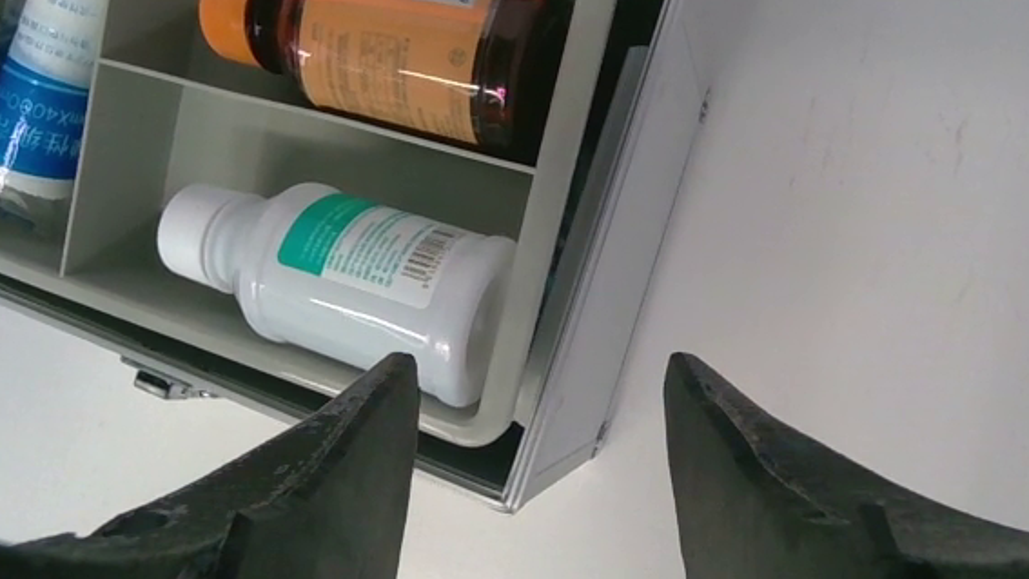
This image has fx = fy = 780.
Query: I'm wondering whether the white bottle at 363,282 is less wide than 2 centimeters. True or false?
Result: false
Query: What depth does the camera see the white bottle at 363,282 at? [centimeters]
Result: about 19.3 centimeters
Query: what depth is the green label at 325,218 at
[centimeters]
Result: about 20.3 centimeters
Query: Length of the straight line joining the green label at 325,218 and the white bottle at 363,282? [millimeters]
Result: about 23 millimeters
